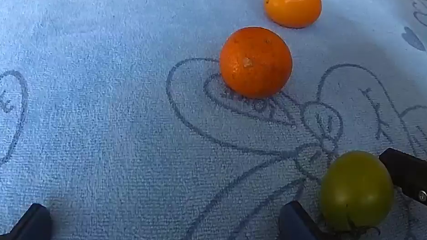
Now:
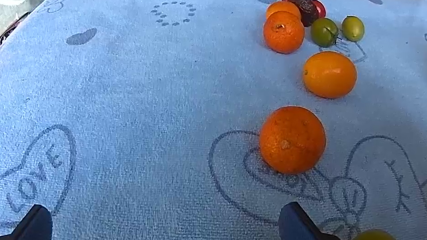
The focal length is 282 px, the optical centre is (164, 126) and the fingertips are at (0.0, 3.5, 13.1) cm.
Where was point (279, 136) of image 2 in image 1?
[240, 53]
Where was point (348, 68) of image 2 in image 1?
out of view
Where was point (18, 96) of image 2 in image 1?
out of view
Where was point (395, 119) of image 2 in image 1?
[367, 50]
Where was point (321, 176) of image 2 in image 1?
[291, 101]
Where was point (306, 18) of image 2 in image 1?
out of view
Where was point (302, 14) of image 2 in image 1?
out of view
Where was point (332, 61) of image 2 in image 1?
out of view
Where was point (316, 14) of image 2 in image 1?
out of view
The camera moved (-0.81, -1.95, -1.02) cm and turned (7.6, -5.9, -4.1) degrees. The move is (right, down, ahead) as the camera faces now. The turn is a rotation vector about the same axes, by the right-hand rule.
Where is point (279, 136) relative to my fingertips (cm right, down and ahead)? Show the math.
Match in image 1: (240, 53)
Lens distortion: too large to triangulate
Depth by eye ≈ 13.9 cm
Right of the camera ≈ 6.0 cm
Down from the camera ≈ 0.5 cm
From the fingertips = (right, down, depth) - fingertips = (6.0, 0.5, 13.9) - (0.0, 3.5, 13.1) = (6.0, -3.0, 0.8) cm
If I closed now, would that point be between the fingertips? no
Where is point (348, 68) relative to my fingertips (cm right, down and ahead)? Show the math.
Match in image 1: out of view, so can't triangulate
Depth by eye ≈ 17.5 cm
Right of the camera ≈ 13.7 cm
Down from the camera ≈ -4.3 cm
From the fingertips = (right, down, depth) - fingertips = (13.7, -4.3, 17.5) - (0.0, 3.5, 13.1) = (13.7, -7.8, 4.4) cm
If I closed now, would that point be between the fingertips? no
